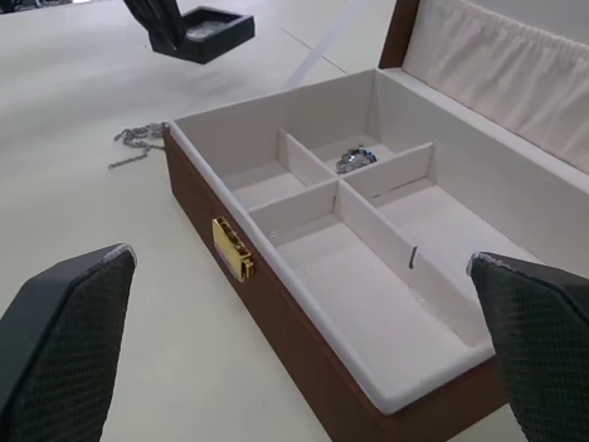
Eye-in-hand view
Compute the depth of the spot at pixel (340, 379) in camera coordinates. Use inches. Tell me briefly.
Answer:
Estimated at 7.2 inches.
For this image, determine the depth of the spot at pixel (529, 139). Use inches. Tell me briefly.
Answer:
Depth: 11.8 inches.
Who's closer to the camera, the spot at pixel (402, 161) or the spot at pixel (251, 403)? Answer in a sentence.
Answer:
The spot at pixel (251, 403) sits closer.
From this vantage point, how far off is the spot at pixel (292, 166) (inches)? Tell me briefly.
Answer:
Roughly 13.7 inches from the viewpoint.
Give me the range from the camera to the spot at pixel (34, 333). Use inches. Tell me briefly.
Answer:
2.4 inches or so.
